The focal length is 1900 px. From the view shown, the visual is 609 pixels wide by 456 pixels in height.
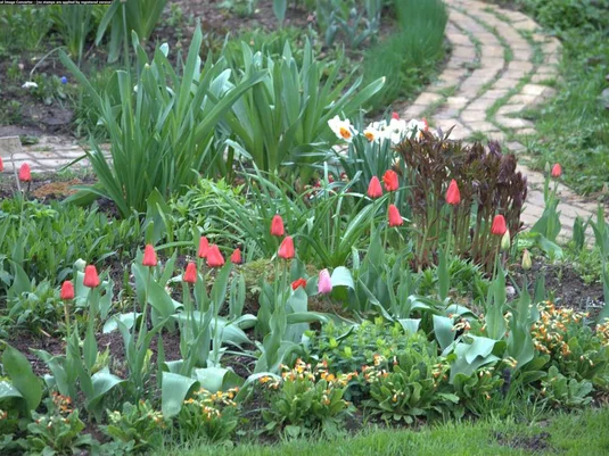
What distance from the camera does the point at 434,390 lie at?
6.74m

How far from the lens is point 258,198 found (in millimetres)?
8477

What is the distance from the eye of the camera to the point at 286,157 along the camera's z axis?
34.8 feet

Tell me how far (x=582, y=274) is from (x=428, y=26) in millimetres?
7856

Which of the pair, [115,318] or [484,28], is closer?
[115,318]

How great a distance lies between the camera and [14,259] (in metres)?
7.93

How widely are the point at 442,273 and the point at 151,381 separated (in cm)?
138

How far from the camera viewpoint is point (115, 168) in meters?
9.32

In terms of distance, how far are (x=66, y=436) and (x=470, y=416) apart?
1523 millimetres

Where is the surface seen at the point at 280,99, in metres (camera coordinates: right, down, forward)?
(-0.13, -0.70, 10.31)

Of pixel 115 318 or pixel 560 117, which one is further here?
pixel 560 117

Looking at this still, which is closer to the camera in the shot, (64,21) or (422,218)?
(422,218)

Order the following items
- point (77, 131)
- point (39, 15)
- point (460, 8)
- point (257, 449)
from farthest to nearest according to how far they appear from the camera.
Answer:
point (460, 8), point (39, 15), point (77, 131), point (257, 449)

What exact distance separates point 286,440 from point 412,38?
1027 cm

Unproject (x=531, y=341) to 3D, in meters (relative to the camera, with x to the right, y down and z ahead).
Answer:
(0.82, 0.41, 6.88)

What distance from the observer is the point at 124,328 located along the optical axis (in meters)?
6.53

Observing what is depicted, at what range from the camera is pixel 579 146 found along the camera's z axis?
13.3 meters

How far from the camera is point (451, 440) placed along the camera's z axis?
6224 mm

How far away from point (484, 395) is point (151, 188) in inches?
121

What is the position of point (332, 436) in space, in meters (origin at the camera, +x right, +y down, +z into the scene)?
(0.09, 0.69, 6.31)

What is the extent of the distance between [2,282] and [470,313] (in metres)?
2.00

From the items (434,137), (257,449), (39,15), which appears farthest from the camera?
(39,15)

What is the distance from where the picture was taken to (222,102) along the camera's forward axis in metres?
9.58
